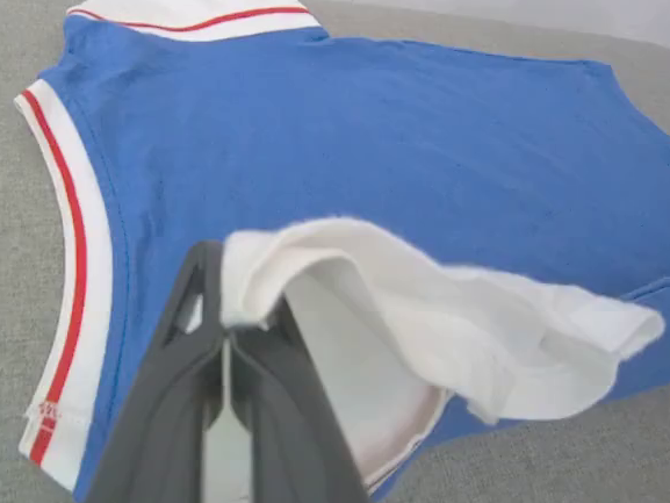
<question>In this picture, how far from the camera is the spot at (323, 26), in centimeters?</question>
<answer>41.4cm</answer>
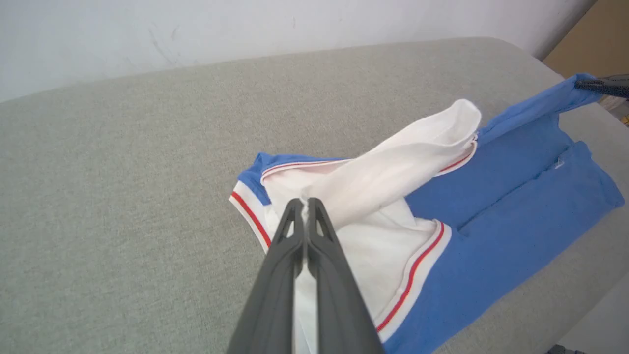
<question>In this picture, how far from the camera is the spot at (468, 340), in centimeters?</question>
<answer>19.8cm</answer>
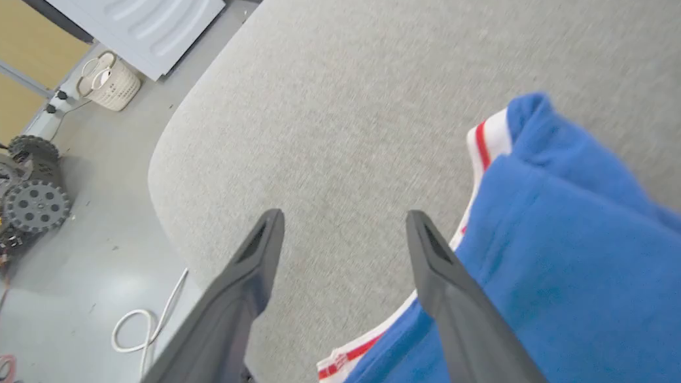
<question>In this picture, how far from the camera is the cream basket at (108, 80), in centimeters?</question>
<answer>134.3cm</answer>
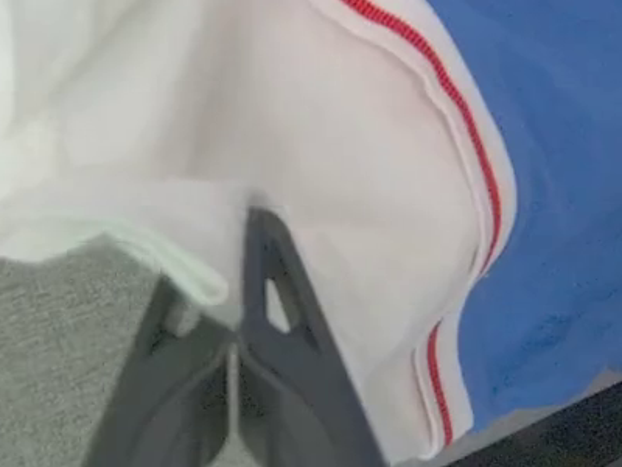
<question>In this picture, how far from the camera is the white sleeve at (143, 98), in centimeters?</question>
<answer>13.2cm</answer>
